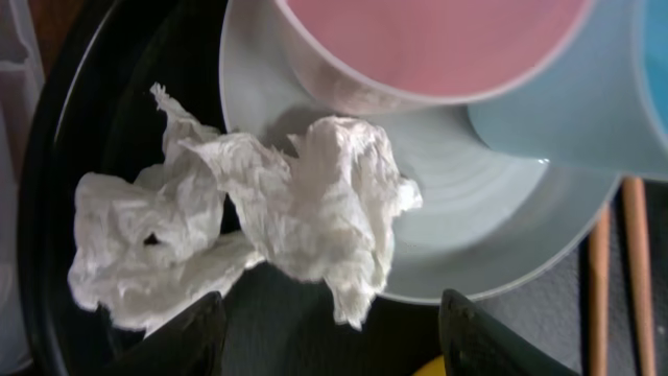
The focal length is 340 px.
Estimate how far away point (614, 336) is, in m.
0.19
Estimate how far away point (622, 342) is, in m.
0.19
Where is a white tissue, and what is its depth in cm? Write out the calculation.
Pixel: (318, 202)
Opposite edges: (77, 195), (393, 249)
Size in the image = sqrt((393 - 77)^2 + (249 - 195)^2) = 321 px
True size: about 11.3 cm
Depth = focal length * true size / size in the image = 340 * 11.3 / 321 = 12.0 cm
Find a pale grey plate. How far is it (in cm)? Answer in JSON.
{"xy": [506, 215], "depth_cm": 17.0}
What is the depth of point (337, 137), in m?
0.12
